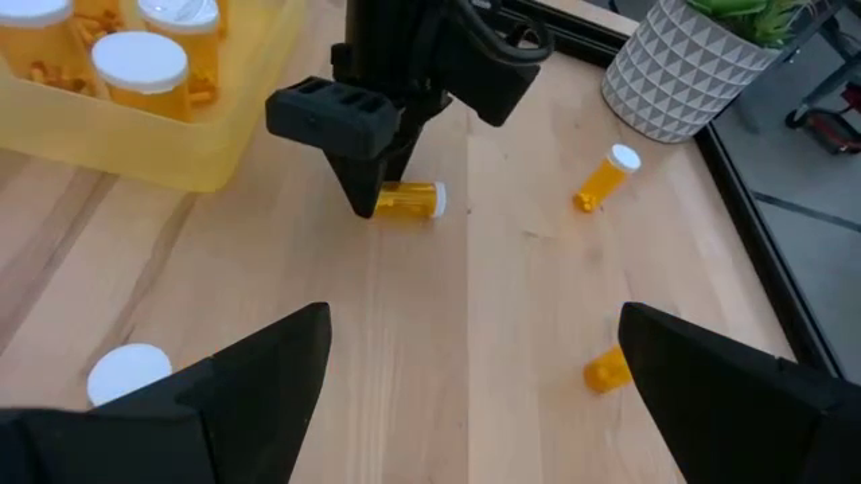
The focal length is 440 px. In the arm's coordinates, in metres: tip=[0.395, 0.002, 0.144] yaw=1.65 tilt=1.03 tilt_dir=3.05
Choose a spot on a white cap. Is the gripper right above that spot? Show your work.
White cap: pixel (139, 59)
Where the gripper would land: (368, 450)
Gap right in the picture ≈ -0.158 m
Gap up in the picture ≈ 0.172 m
Picture right, in the arm's axes = (cos(yaw), sin(yaw)) = (cos(1.65), sin(1.65)) = (-0.079, 0.997)
Picture up, in the arm's axes = (-sin(yaw), cos(yaw)) = (-0.997, -0.079)
Move = gap right × picture right + gap up × picture up = -0.158 × (-0.079, 0.997) + 0.172 × (-0.997, -0.079) = (-0.159, -0.171) m
Target = tip + move = (0.395, 0.002) + (-0.159, -0.171) = (0.236, -0.169) m
Distance to move = √((-0.159)² + (-0.171)²) = 0.233 m
Lined up (within 0.02 m)? 0.233 ≥ 0.02, so no
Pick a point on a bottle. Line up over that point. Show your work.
Bottle: pixel (43, 51)
Where the gripper would land: (368, 450)
Gap right in the picture ≈ -0.217 m
Gap up in the picture ≈ 0.187 m
Picture right, in the arm's axes = (cos(yaw), sin(yaw)) = (cos(1.65), sin(1.65)) = (-0.079, 0.997)
Picture up, in the arm's axes = (-sin(yaw), cos(yaw)) = (-0.997, -0.079)
Move = gap right × picture right + gap up × picture up = -0.217 × (-0.079, 0.997) + 0.187 × (-0.997, -0.079) = (-0.169, -0.231) m
Target = tip + move = (0.395, 0.002) + (-0.169, -0.231) = (0.226, -0.229) m
Distance to move = √((-0.169)² + (-0.231)²) = 0.286 m
Lined up before moving (within 0.02 m)? 0.286 ≥ 0.02, so no
